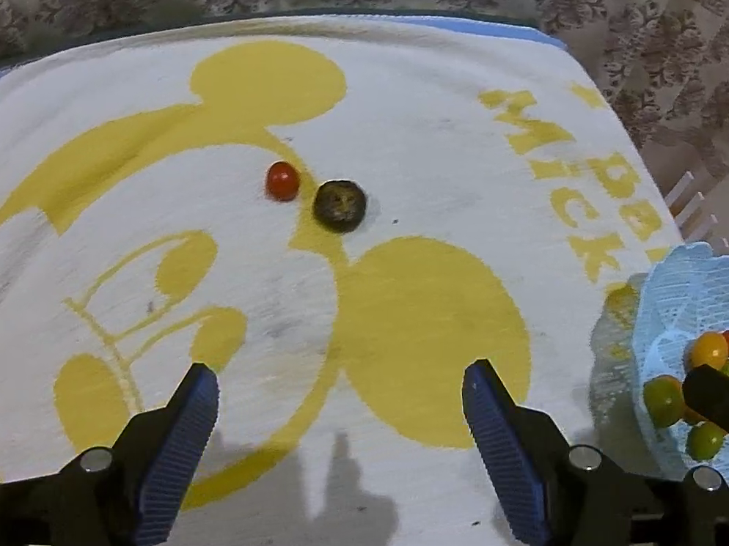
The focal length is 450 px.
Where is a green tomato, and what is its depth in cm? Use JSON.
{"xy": [664, 401], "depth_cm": 22.2}
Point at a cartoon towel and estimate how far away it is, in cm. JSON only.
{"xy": [89, 236], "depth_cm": 31.2}
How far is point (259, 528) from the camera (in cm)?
22.9
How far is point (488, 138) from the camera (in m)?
0.388
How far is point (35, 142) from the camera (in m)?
0.349
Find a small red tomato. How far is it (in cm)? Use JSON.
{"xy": [281, 183], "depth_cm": 33.2}
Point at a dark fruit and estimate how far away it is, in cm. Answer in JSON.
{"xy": [338, 207], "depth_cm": 32.3}
